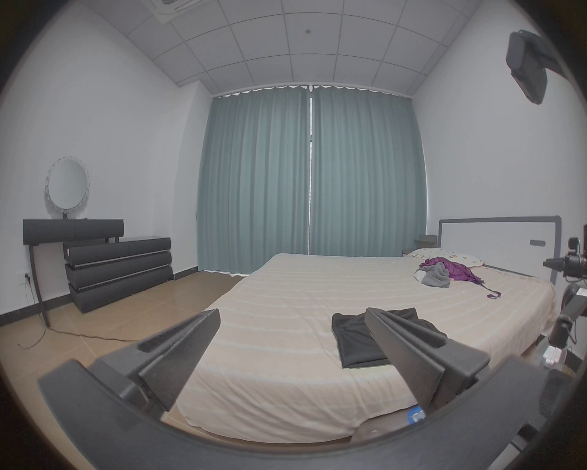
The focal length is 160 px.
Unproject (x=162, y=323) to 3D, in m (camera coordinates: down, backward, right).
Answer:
(0.617, -0.820, -0.915)

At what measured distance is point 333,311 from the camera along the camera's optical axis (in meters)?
0.515

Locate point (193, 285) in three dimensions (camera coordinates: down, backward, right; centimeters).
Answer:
(57.7, -161.3, -115.8)

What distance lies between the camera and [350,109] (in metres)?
1.847

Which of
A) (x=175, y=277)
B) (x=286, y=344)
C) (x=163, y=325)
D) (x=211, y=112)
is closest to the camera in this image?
(x=286, y=344)

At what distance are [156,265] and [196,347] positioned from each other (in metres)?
2.091

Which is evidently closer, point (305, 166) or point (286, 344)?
point (286, 344)

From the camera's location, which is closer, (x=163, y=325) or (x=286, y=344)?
(x=286, y=344)

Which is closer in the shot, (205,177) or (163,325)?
(163,325)

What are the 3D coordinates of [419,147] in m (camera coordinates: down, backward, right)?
(-1.283, -1.761, 1.850)

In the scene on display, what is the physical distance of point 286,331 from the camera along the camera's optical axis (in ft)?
1.320

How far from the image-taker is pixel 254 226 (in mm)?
2066

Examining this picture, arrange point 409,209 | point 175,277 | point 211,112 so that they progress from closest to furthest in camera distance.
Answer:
1. point 175,277
2. point 409,209
3. point 211,112

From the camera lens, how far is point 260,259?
207.8 centimetres

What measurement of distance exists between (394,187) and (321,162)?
103.5 cm

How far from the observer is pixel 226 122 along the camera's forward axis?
6.666 ft

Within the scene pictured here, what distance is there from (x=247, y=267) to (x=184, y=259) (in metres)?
0.891

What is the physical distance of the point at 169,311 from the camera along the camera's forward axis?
0.997m

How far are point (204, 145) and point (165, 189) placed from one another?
3.086 ft

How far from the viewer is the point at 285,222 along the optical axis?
79.74 inches

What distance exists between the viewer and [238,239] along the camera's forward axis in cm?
209.8

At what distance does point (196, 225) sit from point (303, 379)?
242.4 centimetres

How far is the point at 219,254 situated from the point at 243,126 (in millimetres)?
1921
